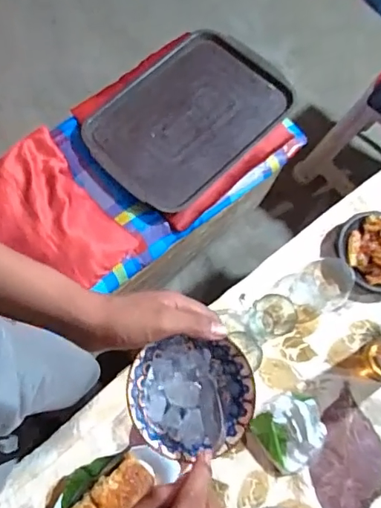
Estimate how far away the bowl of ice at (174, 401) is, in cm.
42.9
